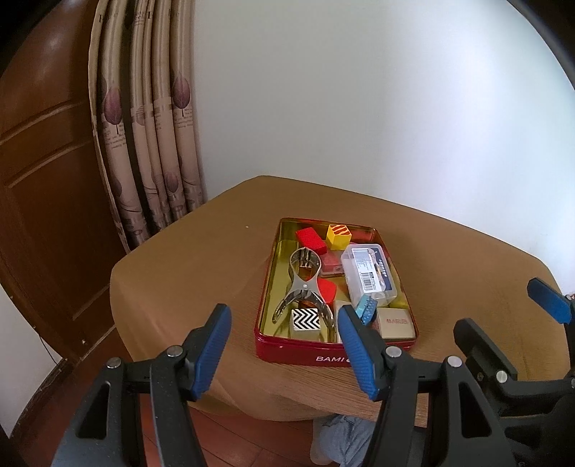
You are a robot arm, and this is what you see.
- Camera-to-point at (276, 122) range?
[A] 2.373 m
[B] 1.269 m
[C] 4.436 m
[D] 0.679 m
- [D]
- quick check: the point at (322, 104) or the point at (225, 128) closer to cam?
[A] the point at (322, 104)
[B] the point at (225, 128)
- [A]
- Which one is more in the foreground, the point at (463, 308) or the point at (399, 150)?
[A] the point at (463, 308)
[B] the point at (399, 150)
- [A]
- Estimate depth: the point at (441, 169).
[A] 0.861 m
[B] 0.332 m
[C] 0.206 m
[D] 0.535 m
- [D]
